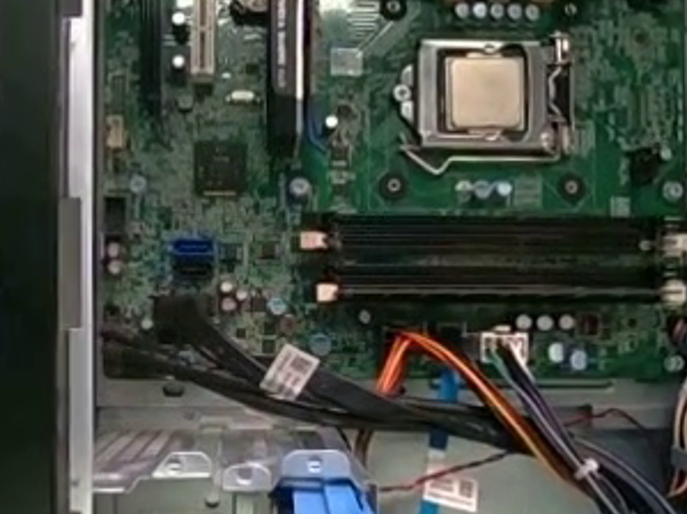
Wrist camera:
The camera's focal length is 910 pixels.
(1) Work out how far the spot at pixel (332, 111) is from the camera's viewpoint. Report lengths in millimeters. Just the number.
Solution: 382
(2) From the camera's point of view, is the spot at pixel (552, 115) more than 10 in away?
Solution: Yes
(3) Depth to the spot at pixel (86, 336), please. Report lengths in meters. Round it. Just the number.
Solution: 0.22
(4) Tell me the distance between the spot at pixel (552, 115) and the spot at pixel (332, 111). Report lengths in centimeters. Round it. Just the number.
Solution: 9
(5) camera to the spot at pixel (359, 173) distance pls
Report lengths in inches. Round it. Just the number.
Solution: 15
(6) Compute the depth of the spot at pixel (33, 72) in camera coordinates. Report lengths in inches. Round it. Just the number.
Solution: 8
